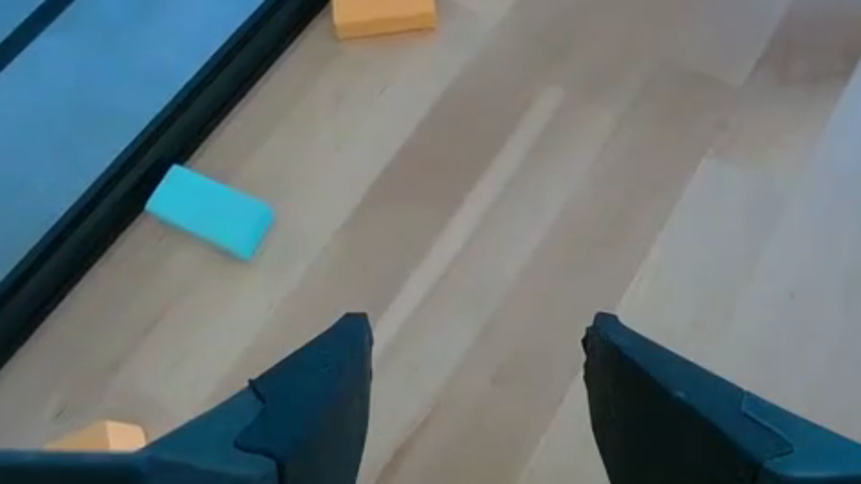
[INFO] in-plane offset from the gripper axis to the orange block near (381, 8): left by 3.6 centimetres and up by 7.0 centimetres
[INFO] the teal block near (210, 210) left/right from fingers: left by 12.3 centimetres
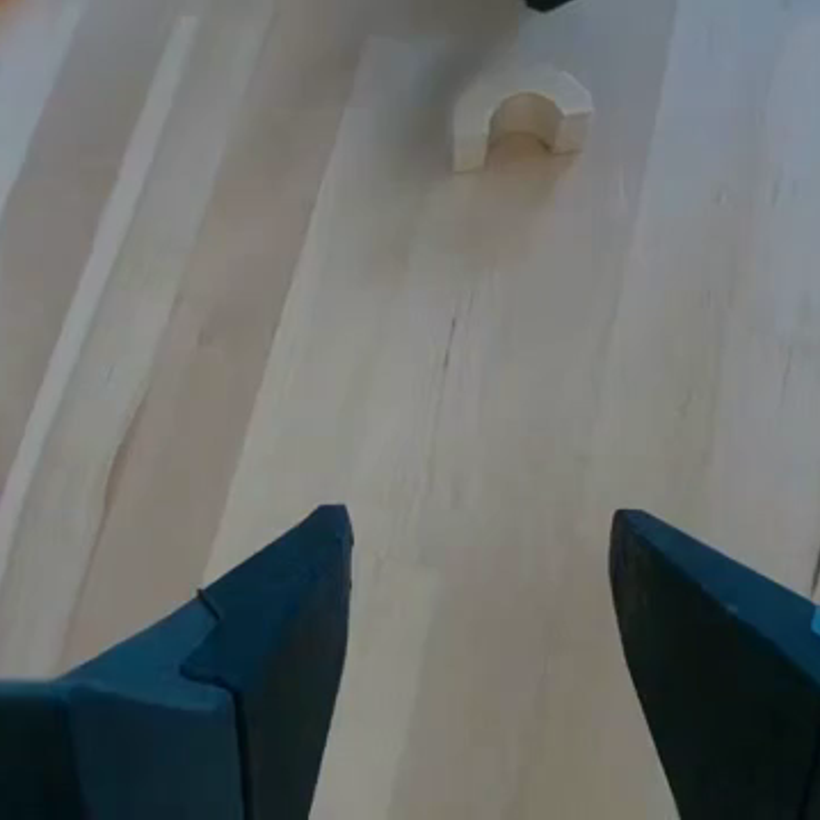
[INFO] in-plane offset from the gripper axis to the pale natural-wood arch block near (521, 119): right by 3.7 centimetres and up by 6.8 centimetres
